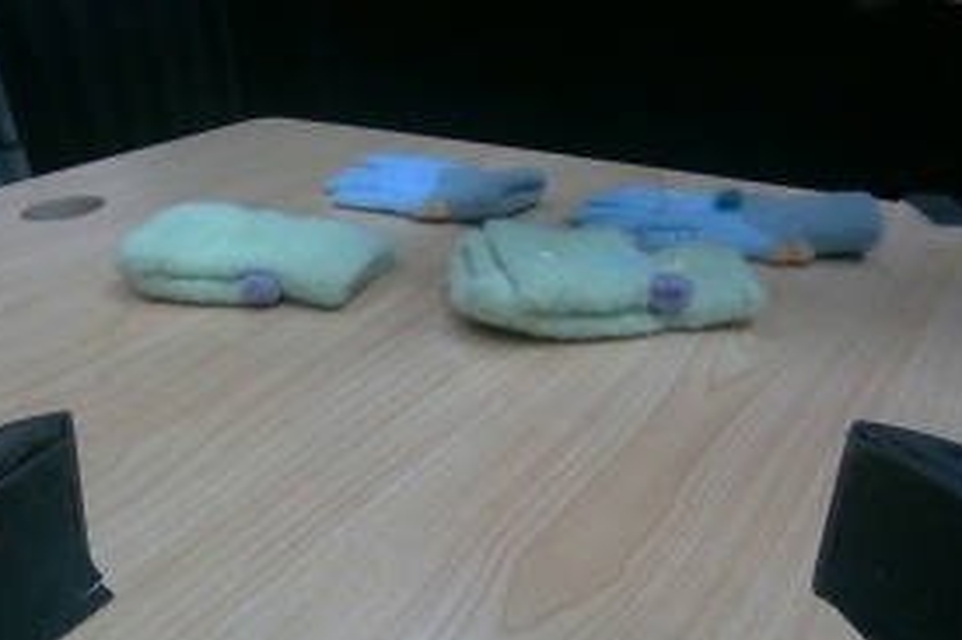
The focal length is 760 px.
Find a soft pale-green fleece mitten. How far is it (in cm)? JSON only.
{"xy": [218, 253], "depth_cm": 32.4}
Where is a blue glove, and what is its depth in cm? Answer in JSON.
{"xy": [421, 187], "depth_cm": 42.5}
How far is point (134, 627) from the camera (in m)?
0.175
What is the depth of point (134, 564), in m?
0.193
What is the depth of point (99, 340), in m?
0.303
